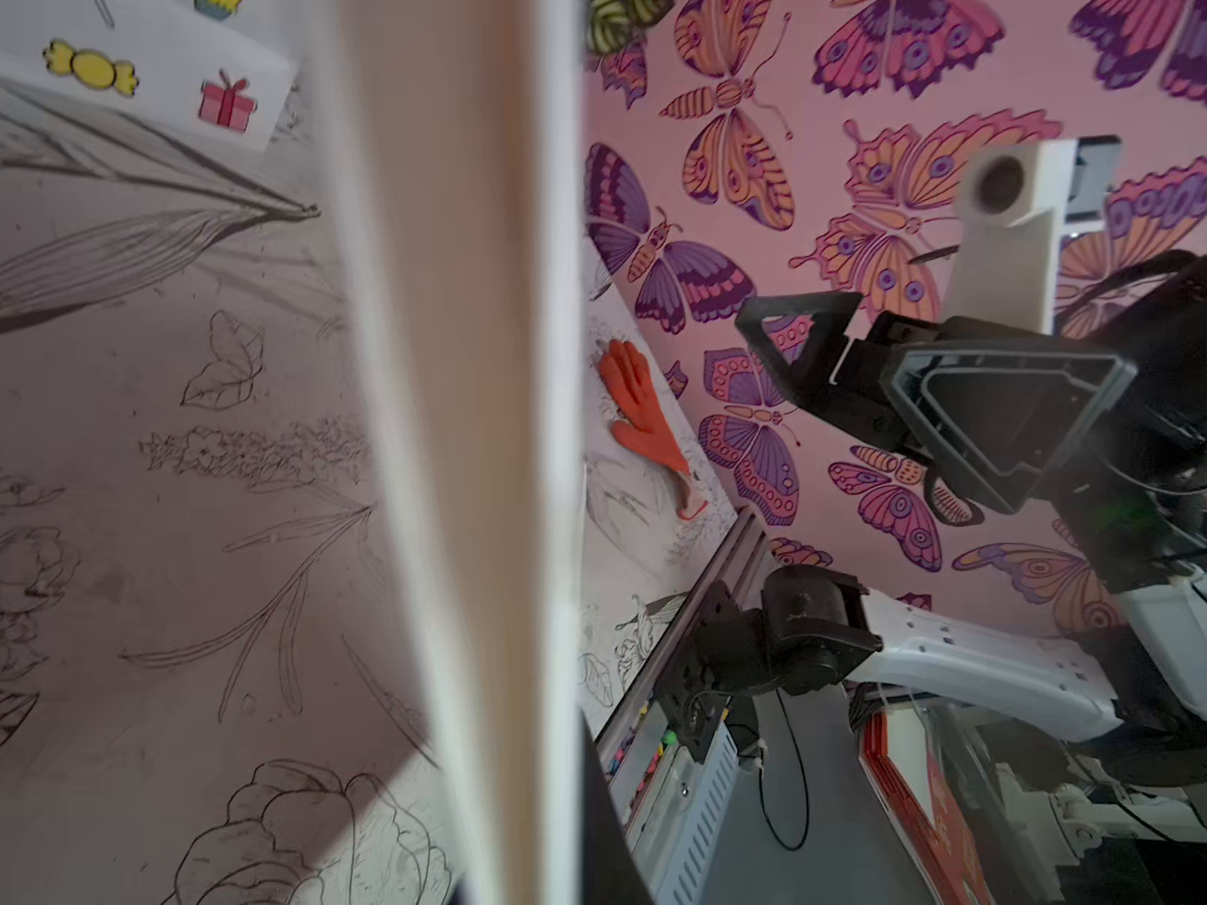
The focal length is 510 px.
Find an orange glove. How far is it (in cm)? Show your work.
Location: (644, 431)
Edges: (609, 346), (655, 462)
Span in pixels = sqrt((655 - 609)**2 + (462 - 346)**2) = 125 px
Real span ~ 14.2 cm
Depth = focal length * real span / span in pixels = 510 * 14.2 / 125 = 57.9 cm
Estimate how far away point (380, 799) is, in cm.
25.6
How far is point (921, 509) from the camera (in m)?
0.636
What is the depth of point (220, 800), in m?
0.213
